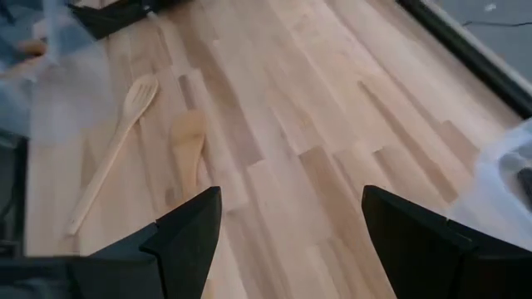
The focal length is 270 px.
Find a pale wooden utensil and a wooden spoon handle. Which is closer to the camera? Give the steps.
Pale wooden utensil: pixel (143, 90), depth ≈ 50.5 cm
Wooden spoon handle: pixel (84, 204), depth ≈ 42.6 cm
Depths: 42.6 < 50.5
Answer: wooden spoon handle
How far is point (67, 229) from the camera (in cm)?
41.5
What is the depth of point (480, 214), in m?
0.307
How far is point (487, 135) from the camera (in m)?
0.341
